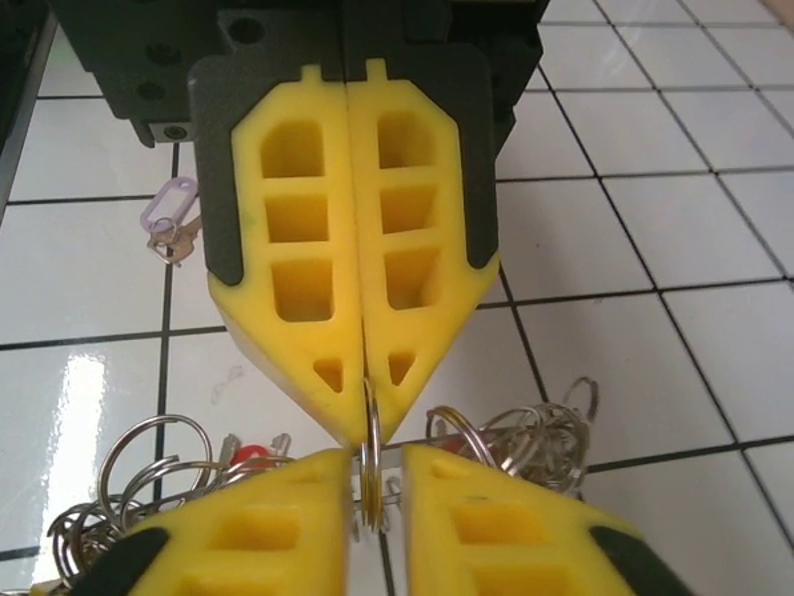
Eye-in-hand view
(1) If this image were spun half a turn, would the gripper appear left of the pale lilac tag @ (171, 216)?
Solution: yes
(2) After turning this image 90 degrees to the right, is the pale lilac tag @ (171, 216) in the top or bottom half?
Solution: top
